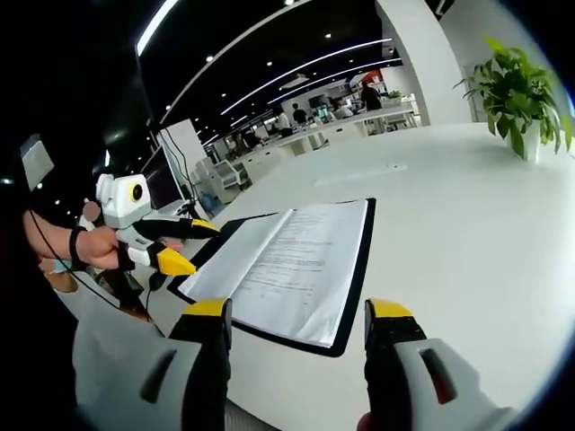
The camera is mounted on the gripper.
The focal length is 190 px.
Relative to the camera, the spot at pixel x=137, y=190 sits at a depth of 19.4 cm.
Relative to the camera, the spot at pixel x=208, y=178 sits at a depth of 354.4 cm.
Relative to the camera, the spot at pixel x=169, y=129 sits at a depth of 351.5 cm.
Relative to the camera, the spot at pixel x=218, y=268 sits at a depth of 38.9 cm.
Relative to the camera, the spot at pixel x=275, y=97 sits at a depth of 497.0 cm.
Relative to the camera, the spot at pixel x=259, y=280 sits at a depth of 29.1 cm.
